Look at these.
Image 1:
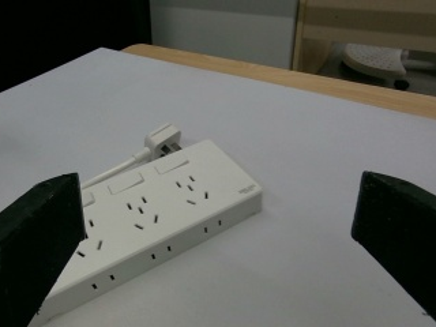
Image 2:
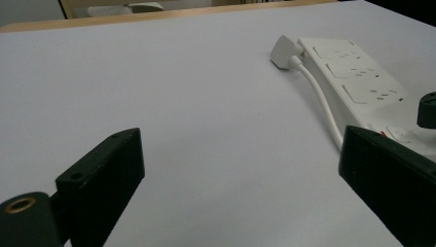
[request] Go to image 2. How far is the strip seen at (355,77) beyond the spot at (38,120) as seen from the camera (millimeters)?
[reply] The gap is 52mm.
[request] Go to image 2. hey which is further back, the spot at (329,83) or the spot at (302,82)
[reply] The spot at (302,82), it's more distant.
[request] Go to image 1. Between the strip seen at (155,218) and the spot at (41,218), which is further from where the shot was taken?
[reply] It would be the strip seen at (155,218).
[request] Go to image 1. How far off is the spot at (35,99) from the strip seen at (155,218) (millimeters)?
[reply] It comes to 351mm.
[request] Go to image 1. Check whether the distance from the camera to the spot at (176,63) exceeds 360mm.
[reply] yes
